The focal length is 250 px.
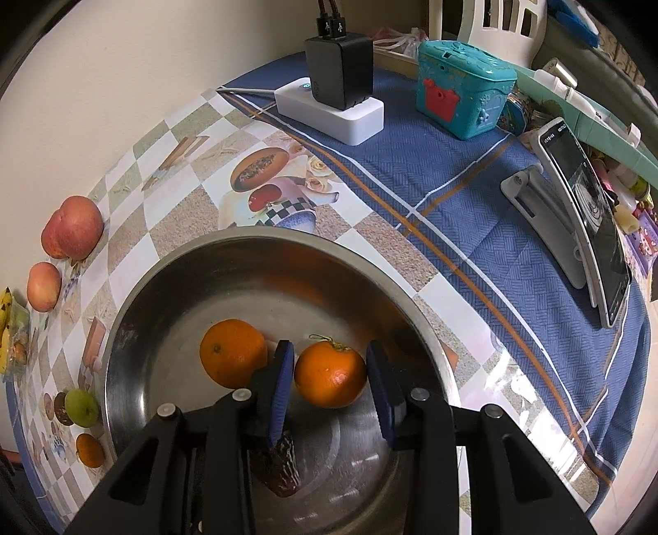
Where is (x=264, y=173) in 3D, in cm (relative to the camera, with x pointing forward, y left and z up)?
(18.6, 5.2, 8.9)

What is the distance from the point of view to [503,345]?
126 mm

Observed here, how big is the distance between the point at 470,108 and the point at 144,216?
1.053 feet

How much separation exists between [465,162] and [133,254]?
310 mm

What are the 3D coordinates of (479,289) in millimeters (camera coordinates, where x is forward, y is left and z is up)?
(139, -96, -4)

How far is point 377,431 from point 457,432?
0.075 metres

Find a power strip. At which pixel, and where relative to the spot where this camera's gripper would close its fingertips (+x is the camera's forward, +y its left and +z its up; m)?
(332, 122), offset (0.061, -0.003, 0.178)

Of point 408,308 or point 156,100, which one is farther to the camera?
point 156,100

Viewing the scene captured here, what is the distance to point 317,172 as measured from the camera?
0.181 meters

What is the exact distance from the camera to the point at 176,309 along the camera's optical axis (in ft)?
0.519

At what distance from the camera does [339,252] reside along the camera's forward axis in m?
0.129

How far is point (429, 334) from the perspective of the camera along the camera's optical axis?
0.108 metres

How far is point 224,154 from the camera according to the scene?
20.4 centimetres

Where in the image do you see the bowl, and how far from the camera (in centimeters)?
(173, 268), 14.6 centimeters

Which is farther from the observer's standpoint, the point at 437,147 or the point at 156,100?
the point at 156,100

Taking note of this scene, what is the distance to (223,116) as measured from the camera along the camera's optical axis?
25.2cm

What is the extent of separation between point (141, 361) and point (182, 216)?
125 millimetres

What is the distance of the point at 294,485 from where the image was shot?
10.6cm
